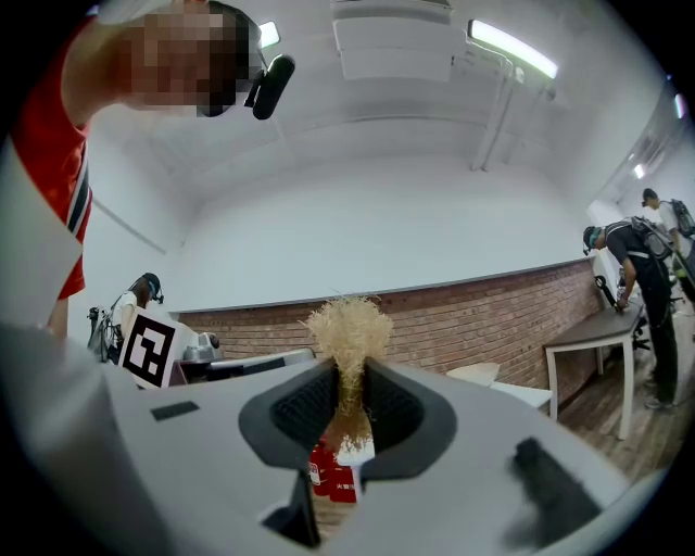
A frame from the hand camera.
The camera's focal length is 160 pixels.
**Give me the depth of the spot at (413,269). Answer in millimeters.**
1139 mm

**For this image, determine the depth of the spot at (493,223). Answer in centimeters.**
121.9 cm

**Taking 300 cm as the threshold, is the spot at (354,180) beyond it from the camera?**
nope

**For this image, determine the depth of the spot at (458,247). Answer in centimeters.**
116.7 cm

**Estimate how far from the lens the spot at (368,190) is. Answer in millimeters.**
1505 mm

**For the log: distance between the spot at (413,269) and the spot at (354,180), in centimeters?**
114.4 cm

